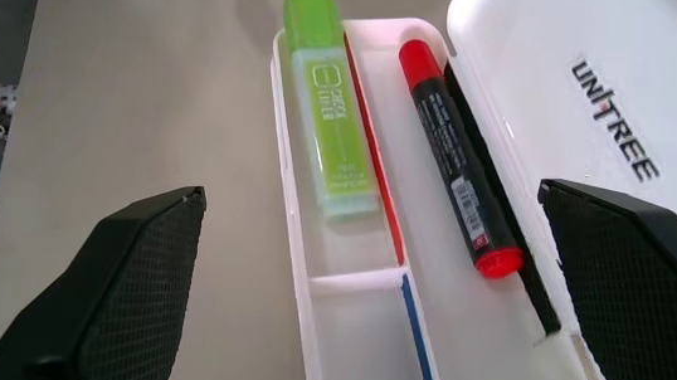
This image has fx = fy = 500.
Operator: Which direction would be a mistaken instruction for sliding from the red marker at pixel <496, 254> over to the green highlighter at pixel <345, 181> in this image, right or left?
Robot: right
Operator: For an observer opposite the camera and looking at it, does the green highlighter at pixel <345, 181> appear to the right of the red marker at pixel <496, 254>?
Robot: yes
